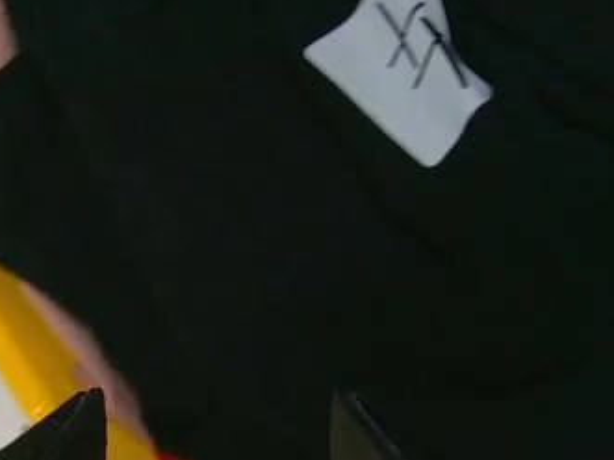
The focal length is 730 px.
### Would the black cloth seen at (564, 303) be cut away before the middle if you cropped the photo bit by bit from its right side?
Yes.

### Was the camera aimed too far right to have the black cloth seen at (564, 303) centred?
No.

